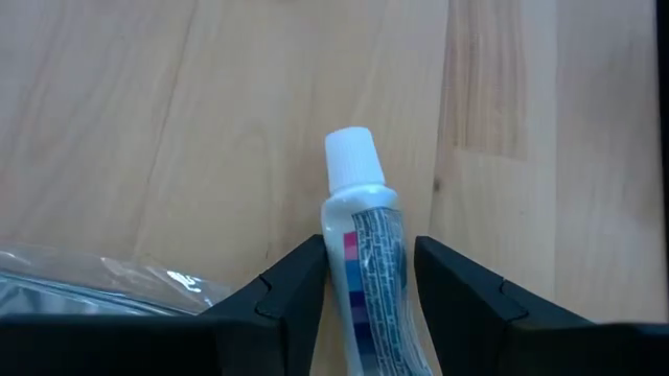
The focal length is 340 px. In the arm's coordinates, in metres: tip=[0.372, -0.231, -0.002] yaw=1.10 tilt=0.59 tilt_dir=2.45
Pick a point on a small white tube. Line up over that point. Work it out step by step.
Small white tube: at (361, 215)
Where the gripper would land: (368, 250)
Error right in the image ≈ -0.006 m
Error up in the image ≈ 0.008 m
Image right, in the arm's axes = (cos(yaw), sin(yaw)) = (cos(1.10), sin(1.10)) = (0.454, 0.891)
Image up, in the arm's axes = (-sin(yaw), cos(yaw)) = (-0.891, 0.454)
Move = error right × image right + error up × image up = -0.006 × (0.454, 0.891) + 0.008 × (-0.891, 0.454) = (-0.010, -0.002) m
Goal = tip + move = (0.372, -0.231) + (-0.010, -0.002) = (0.362, -0.233) m
Distance to move = √((-0.010)² + (-0.002)²) = 0.010 m
Lined up to begin with (within 0.02 m)? 0.010 < 0.02, so yes
